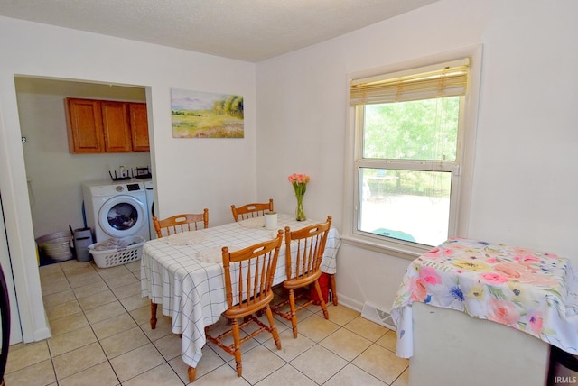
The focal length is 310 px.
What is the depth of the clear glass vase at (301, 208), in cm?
298.0
